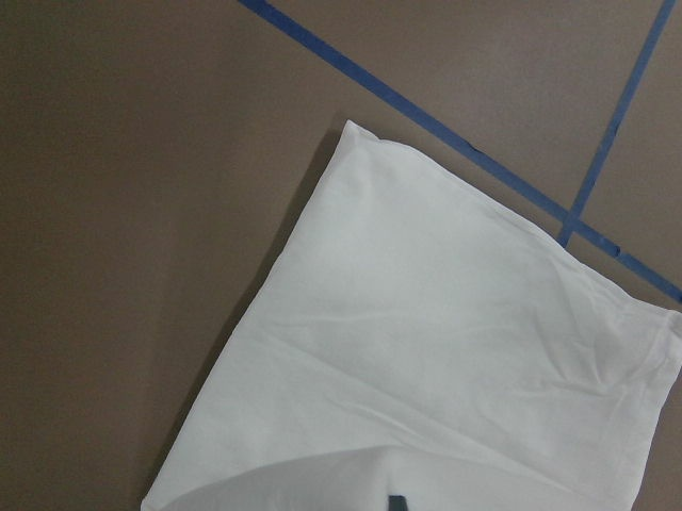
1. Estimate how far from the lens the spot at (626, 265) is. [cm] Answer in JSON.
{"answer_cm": 38.0}
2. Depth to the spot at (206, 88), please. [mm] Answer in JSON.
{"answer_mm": 296}
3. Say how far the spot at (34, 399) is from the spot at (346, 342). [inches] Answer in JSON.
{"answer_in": 7.1}
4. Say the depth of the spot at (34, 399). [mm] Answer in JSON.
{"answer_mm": 273}
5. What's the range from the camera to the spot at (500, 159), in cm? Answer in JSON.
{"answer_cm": 34.9}
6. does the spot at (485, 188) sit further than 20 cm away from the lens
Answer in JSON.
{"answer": true}
